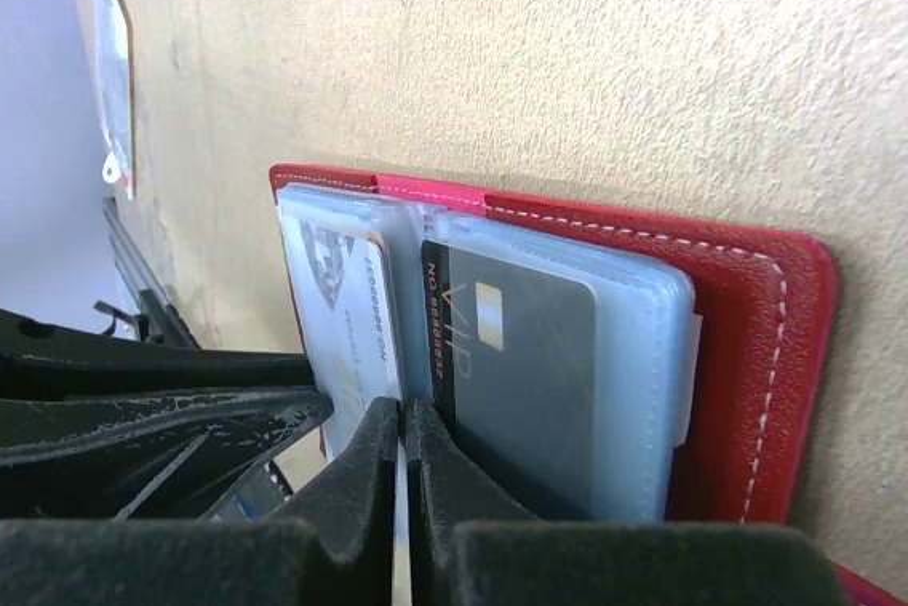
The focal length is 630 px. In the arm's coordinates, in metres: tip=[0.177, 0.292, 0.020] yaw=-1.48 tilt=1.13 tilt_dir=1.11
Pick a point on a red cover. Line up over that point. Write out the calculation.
Red cover: pixel (764, 282)
Spot straight below the gripper: (439, 399)
Gap right in the picture ≈ 0.075 m
Gap up in the picture ≈ 0.050 m
Picture right, in the arm's axes = (cos(yaw), sin(yaw)) = (cos(-1.48), sin(-1.48)) = (0.091, -0.996)
Picture up, in the arm's axes = (-sin(yaw), cos(yaw)) = (0.996, 0.091)
Move = gap right · picture right + gap up · picture up = 0.075 · (0.091, -0.996) + 0.050 · (0.996, 0.091) = (0.057, -0.070) m
Goal = tip + move = (0.177, 0.292) + (0.057, -0.070) = (0.234, 0.222) m
Length of the move = √(0.057² + (-0.070)²) = 0.090 m
Already lined up (within 0.02 m)? 0.090 ≥ 0.02, so no
